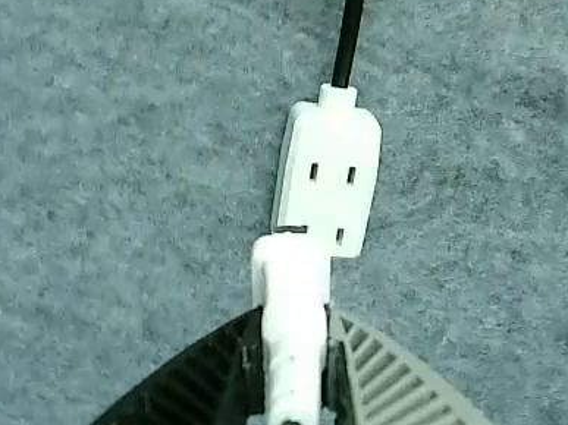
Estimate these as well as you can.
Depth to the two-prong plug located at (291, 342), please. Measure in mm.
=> 117 mm.
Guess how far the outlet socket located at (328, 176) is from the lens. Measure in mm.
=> 207 mm.
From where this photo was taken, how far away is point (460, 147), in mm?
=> 227 mm.
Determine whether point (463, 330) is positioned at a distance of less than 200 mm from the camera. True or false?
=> False.
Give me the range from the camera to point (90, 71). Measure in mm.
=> 219 mm.
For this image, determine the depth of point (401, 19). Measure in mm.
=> 215 mm.
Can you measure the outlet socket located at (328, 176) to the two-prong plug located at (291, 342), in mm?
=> 97 mm.
